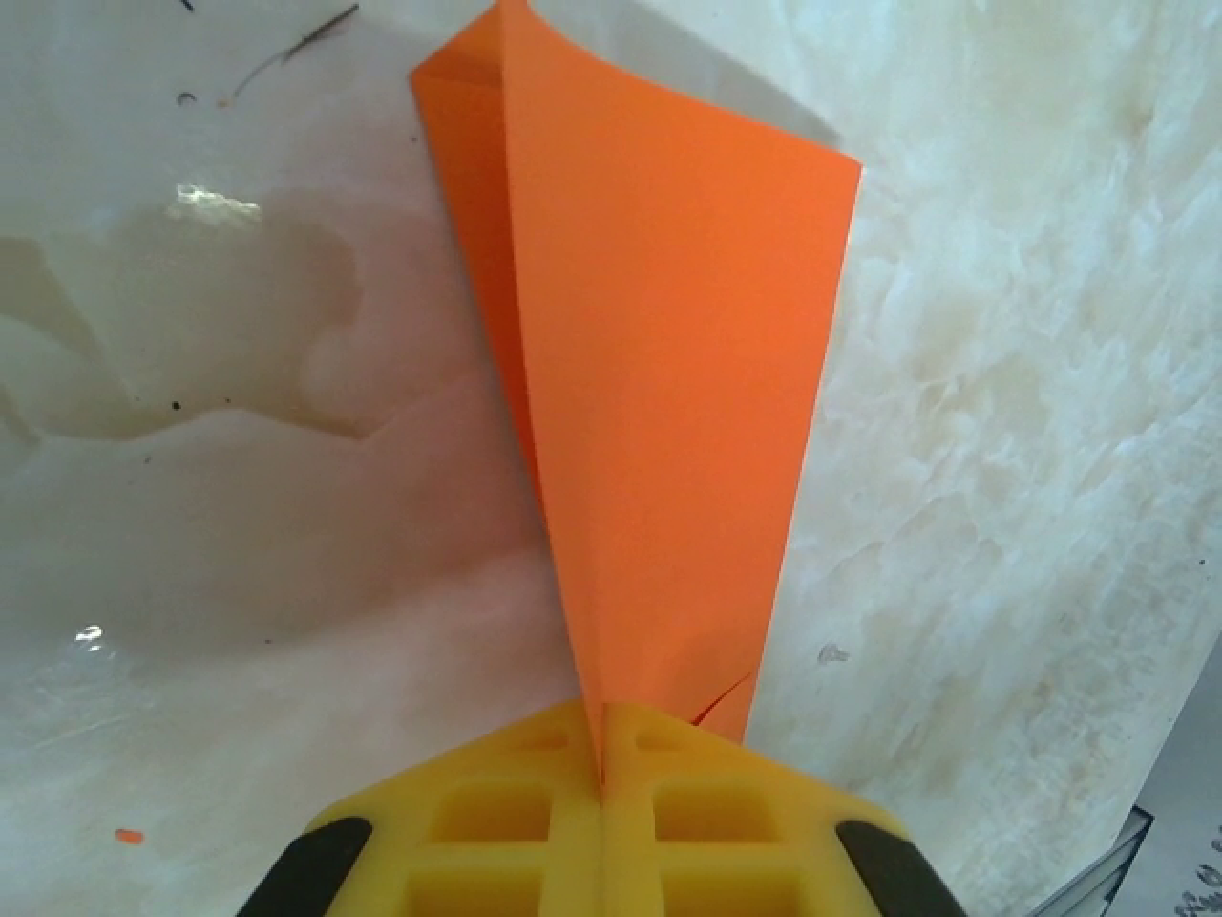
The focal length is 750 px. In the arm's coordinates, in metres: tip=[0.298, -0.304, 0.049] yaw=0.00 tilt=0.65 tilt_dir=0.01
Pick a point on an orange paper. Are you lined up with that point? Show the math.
Orange paper: pixel (652, 237)
Going straight down, the gripper lands at: (474, 609)
Offset right in the image ~ 0.032 m
Offset up in the image ~ 0.054 m
Image right, in the arm's axes = (cos(yaw), sin(yaw)) = (cos(0.00), sin(0.00)) = (1.000, 0.000)
Image up, in the arm's axes = (-sin(yaw), cos(yaw)) = (0.000, 1.000)
Move = offset right * image right + offset up * image up = 0.032 * (1.000, 0.000) + 0.054 * (0.000, 1.000) = (0.032, 0.054) m
Goal = tip + move = (0.298, -0.304) + (0.032, 0.054) = (0.330, -0.250) m
Distance to move = sqrt(0.032**2 + 0.054**2) = 0.063 m
Lined up (within 0.02 m)? 0.063 >= 0.02, so no
